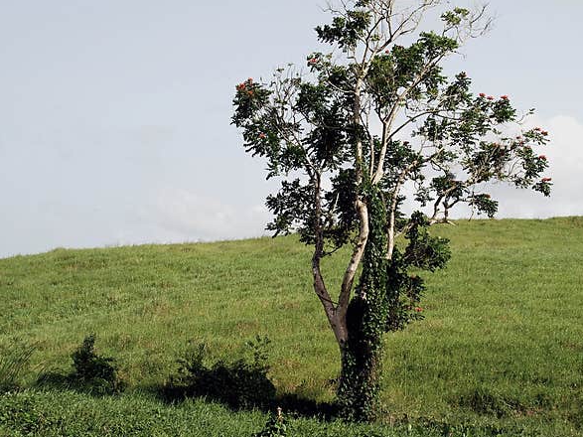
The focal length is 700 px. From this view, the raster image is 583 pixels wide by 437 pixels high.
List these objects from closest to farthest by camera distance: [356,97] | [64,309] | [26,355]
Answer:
[356,97] < [26,355] < [64,309]

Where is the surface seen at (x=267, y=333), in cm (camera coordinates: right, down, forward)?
(-96, 466, 2840)

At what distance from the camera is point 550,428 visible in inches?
717

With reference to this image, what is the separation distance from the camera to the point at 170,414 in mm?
16404

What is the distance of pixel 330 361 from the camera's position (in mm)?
24189

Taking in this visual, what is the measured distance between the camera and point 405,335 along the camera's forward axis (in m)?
26.8

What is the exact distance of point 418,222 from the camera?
798 inches

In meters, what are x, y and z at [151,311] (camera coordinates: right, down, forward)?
(-6.69, 4.47, 33.96)

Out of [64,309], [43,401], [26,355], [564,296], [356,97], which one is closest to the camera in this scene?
[43,401]

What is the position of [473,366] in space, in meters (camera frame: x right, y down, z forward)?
(6.00, 4.89, 22.57)

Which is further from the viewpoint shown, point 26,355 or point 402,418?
point 26,355

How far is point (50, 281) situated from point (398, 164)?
92.5 feet

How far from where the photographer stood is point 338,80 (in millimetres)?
19460

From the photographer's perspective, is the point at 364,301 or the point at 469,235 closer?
the point at 364,301

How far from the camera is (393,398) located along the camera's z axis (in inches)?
819

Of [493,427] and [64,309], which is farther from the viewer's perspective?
[64,309]

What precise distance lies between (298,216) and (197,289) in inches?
757

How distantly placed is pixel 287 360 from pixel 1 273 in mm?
26668

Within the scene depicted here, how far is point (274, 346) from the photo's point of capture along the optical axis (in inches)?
1033

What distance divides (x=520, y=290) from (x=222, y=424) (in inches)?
824

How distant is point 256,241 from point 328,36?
33994mm

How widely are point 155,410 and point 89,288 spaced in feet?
82.3

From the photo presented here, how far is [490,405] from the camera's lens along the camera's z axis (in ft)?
65.8
